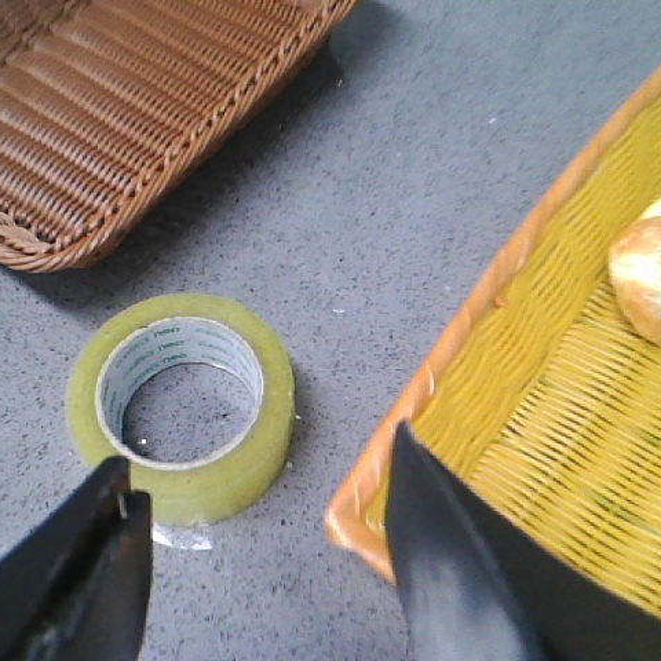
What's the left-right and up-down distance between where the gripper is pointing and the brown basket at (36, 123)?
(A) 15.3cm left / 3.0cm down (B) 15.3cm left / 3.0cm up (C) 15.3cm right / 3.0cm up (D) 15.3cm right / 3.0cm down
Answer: B
